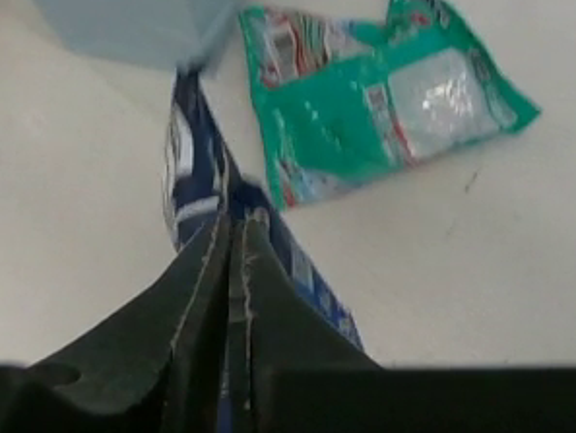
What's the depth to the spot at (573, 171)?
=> Around 481 mm
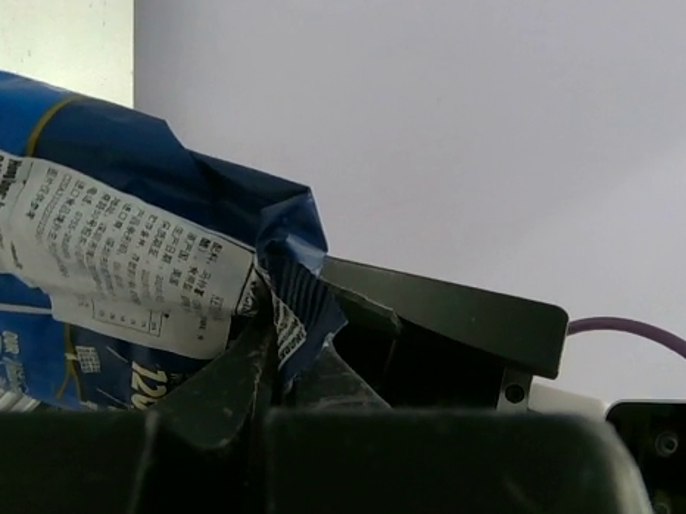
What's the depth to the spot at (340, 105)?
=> Around 589 mm
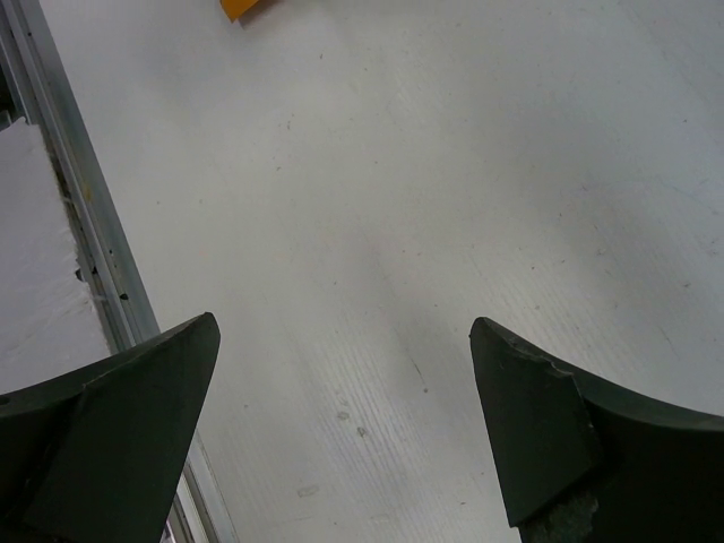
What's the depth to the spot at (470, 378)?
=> Around 266 mm
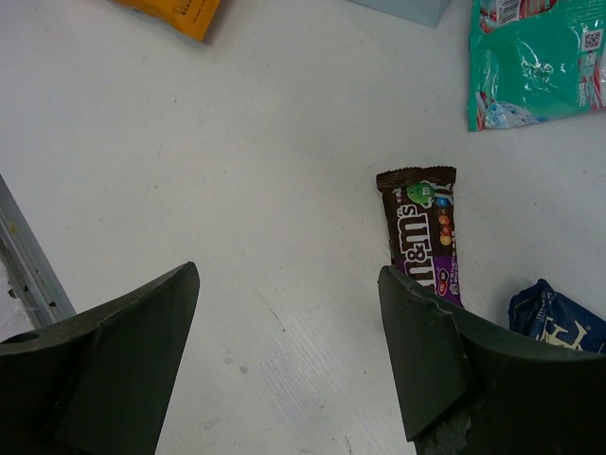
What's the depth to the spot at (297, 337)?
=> Around 306 mm
